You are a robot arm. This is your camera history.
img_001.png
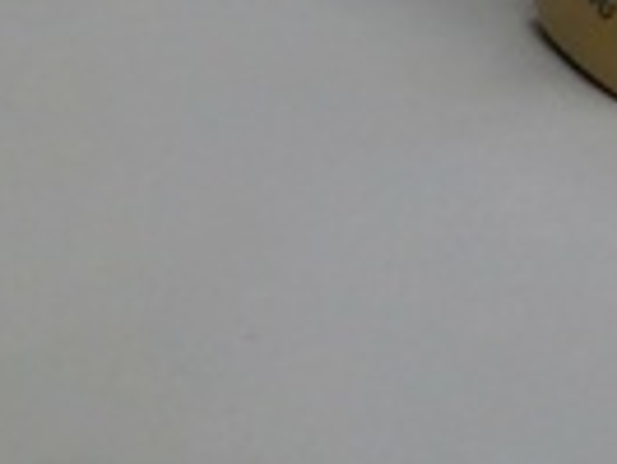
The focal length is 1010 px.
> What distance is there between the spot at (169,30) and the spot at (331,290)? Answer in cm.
12.5
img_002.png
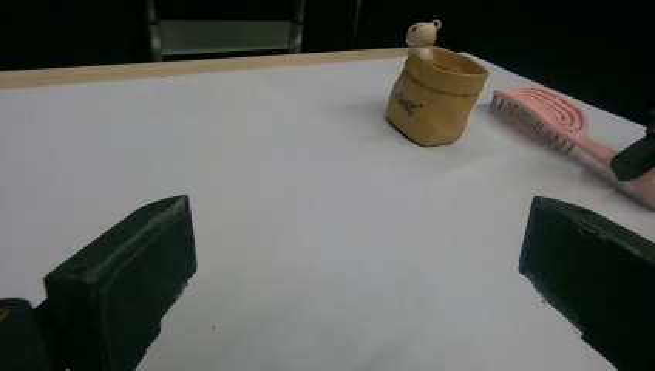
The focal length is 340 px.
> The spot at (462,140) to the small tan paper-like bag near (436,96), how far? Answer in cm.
8.7
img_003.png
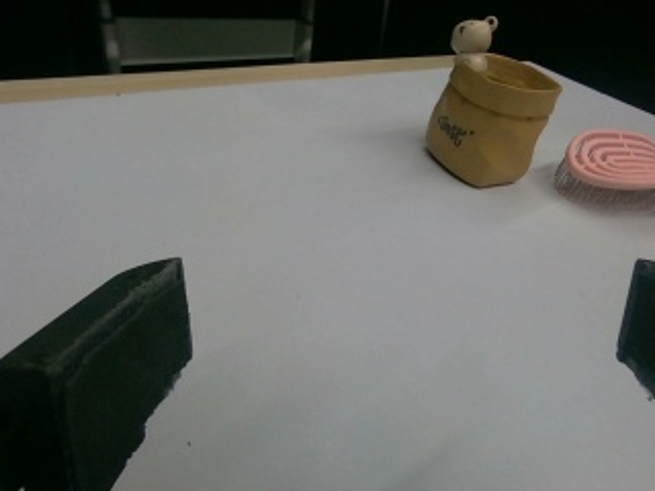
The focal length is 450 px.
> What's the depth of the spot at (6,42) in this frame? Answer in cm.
114.2
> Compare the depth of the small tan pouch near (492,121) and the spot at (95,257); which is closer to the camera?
spot at (95,257)
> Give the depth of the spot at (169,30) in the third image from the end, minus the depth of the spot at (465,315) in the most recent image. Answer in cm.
10.4
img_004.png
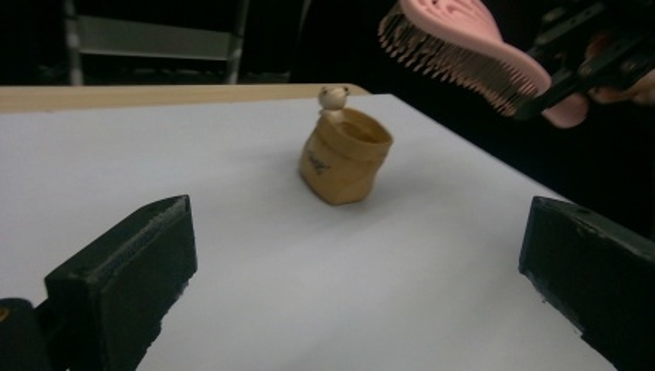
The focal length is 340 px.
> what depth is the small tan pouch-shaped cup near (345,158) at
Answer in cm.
31.2
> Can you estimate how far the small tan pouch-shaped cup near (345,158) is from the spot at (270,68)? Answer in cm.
238.3
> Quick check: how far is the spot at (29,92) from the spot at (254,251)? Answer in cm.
31.4
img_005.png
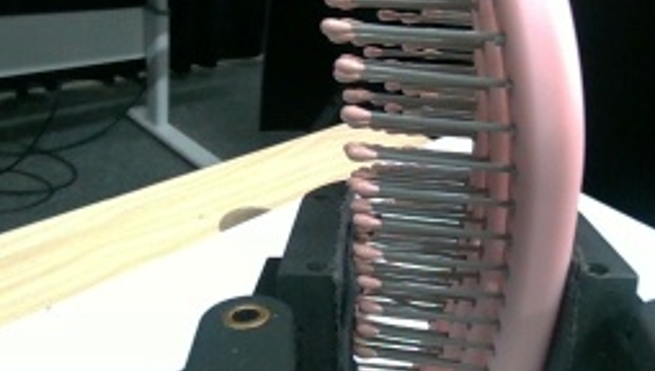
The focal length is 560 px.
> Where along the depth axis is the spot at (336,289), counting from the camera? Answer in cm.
7.7
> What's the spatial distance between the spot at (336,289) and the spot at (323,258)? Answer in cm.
0.5
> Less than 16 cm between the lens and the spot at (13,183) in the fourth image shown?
No.
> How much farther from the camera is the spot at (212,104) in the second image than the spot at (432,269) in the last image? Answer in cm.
24.7
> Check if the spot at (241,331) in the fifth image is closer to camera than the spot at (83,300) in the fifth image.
Yes.
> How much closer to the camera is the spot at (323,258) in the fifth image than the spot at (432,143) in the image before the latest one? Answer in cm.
49.5
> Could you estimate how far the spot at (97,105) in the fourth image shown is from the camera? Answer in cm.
37.7
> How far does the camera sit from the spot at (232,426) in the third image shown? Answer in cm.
16.6
